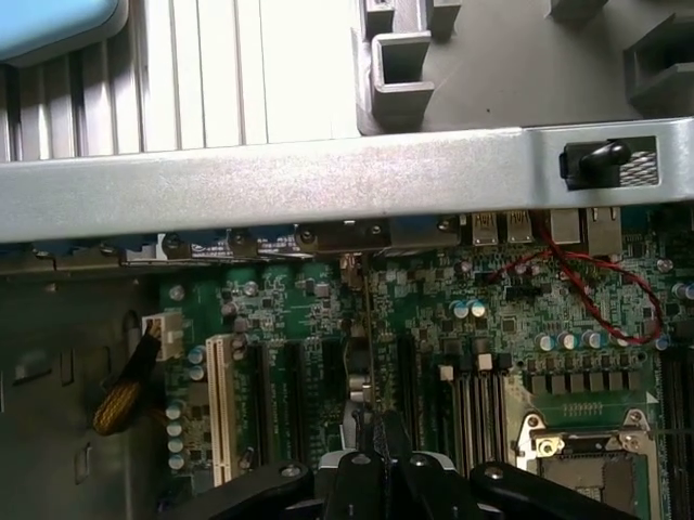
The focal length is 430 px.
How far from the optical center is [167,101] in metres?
0.255

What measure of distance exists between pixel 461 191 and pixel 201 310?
0.190 meters

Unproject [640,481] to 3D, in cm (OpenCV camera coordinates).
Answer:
(16.1, 11.9, 23.2)

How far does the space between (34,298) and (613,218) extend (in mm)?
252

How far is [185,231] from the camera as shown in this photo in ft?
0.290

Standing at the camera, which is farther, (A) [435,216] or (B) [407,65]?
(B) [407,65]

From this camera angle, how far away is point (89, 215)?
87 millimetres

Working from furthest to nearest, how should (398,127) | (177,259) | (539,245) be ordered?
(398,127)
(539,245)
(177,259)

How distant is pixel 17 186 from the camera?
0.087 m

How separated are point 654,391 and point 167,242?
0.847 feet

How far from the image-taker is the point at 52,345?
0.544ft

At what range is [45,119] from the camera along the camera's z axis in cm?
25.9

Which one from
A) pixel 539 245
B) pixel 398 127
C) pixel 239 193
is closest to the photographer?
pixel 239 193

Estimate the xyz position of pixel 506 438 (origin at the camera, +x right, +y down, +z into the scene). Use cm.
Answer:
(8.9, 9.6, 23.4)

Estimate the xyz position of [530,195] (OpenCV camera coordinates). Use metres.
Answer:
(0.037, -0.014, 0.085)

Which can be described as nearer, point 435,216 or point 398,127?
point 435,216

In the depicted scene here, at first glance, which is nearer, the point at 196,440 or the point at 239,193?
the point at 239,193

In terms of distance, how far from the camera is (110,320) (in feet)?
0.672

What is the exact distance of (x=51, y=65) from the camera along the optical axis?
256mm

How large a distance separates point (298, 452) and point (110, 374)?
106 mm

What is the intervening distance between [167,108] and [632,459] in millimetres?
332

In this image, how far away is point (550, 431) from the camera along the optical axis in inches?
9.09

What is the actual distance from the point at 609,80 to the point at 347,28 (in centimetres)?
15.8
